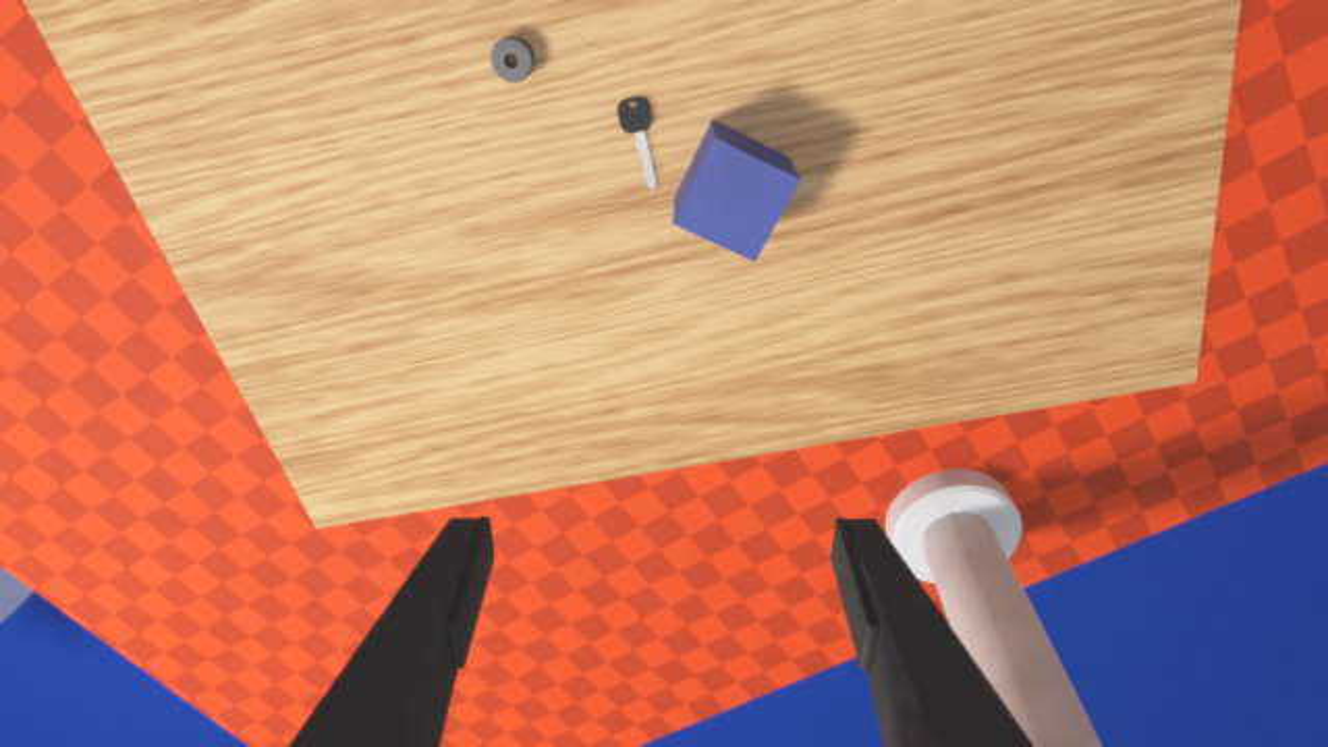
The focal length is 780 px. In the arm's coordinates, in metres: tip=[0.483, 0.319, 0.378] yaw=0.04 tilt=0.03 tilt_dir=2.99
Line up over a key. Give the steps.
Key: at (638, 125)
Where the gripper would land: (678, 168)
Gap right in the image ≈ -0.022 m
Gap up in the image ≈ 0.024 m
Image right, in the arm's axes = (cos(yaw), sin(yaw)) = (cos(0.04), sin(0.04)) = (0.999, 0.040)
Image up, in the arm's axes = (-sin(yaw), cos(yaw)) = (-0.040, 0.999)
Move = gap right × image right + gap up × image up = -0.022 × (0.999, 0.040) + 0.024 × (-0.040, 0.999) = (-0.023, 0.023) m
Target = tip + move = (0.483, 0.319) + (-0.023, 0.023) = (0.460, 0.342) m
Distance to move = √((-0.023)² + 0.023²) = 0.033 m
Lined up to begin with (within 0.02 m)? 0.033 ≥ 0.02, so no
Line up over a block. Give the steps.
Block: at (735, 191)
Where the gripper would land: (678, 168)
Gap right in the image ≈ 0.030 m
Gap up in the image ≈ 0.000 m
Image right, in the arm's axes = (cos(yaw), sin(yaw)) = (cos(0.04), sin(0.04)) = (0.999, 0.040)
Image up, in the arm's axes = (-sin(yaw), cos(yaw)) = (-0.040, 0.999)
Move = gap right × image right + gap up × image up = 0.030 × (0.999, 0.040) + 0.000 × (-0.040, 0.999) = (0.030, 0.001) m
Target = tip + move = (0.483, 0.319) + (0.030, 0.001) = (0.513, 0.320) m
Distance to move = √(0.030² + 0.001²) = 0.030 m
Lined up to begin with (within 0.02 m)? 0.030 ≥ 0.02, so no
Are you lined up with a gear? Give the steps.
Gear: at (503, 59)
Where the gripper would land: (678, 168)
Gap right in the image ≈ -0.093 m
Gap up in the image ≈ 0.059 m
Image right, in the arm's axes = (cos(yaw), sin(yaw)) = (cos(0.04), sin(0.04)) = (0.999, 0.040)
Image up, in the arm's axes = (-sin(yaw), cos(yaw)) = (-0.040, 0.999)
Move = gap right × image right + gap up × image up = -0.093 × (0.999, 0.040) + 0.059 × (-0.040, 0.999) = (-0.095, 0.055) m
Target = tip + move = (0.483, 0.319) + (-0.095, 0.055) = (0.388, 0.374) m
Distance to move = √((-0.095)² + 0.055²) = 0.110 m
Lined up (within 0.02 m)? 0.110 ≥ 0.02, so no
